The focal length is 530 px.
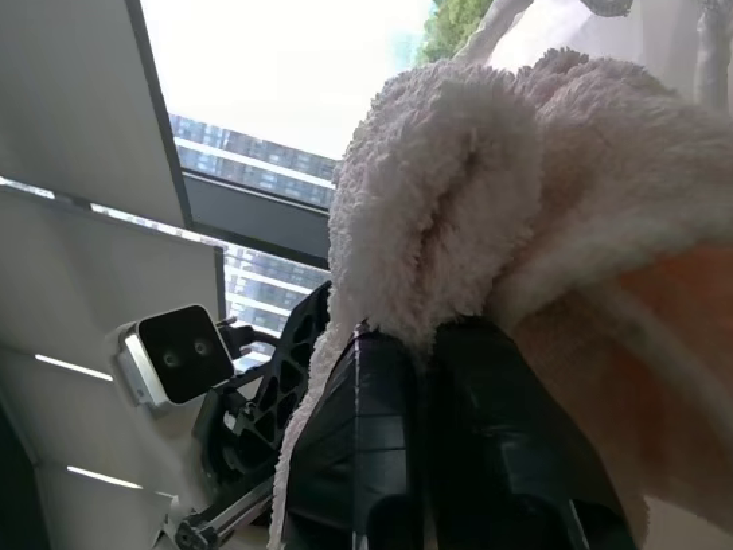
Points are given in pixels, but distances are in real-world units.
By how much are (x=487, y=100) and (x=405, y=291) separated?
2.9 centimetres

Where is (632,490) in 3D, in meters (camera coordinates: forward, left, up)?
(0.098, -0.050, -0.040)

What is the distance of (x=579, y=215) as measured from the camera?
0.079m

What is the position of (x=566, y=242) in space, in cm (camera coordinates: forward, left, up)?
(7.7, -2.9, 0.5)

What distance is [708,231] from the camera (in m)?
0.076

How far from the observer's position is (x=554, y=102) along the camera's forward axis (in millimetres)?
90

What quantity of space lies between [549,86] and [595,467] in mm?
65

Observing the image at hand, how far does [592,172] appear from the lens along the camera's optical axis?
81 millimetres

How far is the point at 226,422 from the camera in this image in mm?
195

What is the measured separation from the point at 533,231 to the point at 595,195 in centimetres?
1.1

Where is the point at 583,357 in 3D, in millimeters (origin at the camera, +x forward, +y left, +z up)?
(91, -37, -14)

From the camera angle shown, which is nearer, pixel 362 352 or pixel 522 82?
pixel 362 352

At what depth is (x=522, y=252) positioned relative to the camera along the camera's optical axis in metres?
0.079

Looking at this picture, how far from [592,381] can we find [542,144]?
0.140 ft

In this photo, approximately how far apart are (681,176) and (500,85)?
1.15 inches

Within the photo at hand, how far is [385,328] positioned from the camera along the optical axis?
0.254 ft

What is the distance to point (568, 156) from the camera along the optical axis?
3.26 inches

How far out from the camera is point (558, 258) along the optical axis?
77mm
